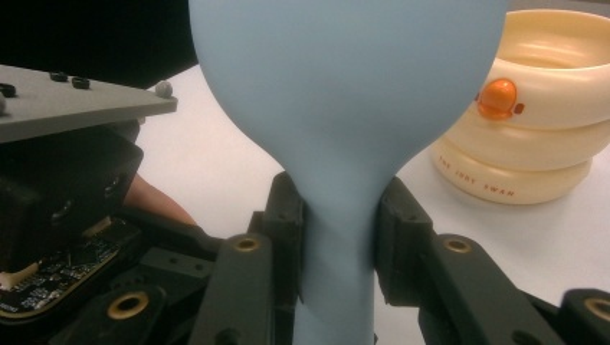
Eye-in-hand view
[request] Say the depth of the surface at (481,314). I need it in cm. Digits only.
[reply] 5.1
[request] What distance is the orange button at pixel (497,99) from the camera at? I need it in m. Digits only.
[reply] 0.166
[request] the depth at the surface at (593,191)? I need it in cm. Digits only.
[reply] 21.9
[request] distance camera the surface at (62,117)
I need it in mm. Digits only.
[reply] 77
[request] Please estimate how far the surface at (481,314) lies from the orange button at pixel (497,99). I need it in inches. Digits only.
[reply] 5.9
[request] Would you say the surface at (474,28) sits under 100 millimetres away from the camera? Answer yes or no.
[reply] yes
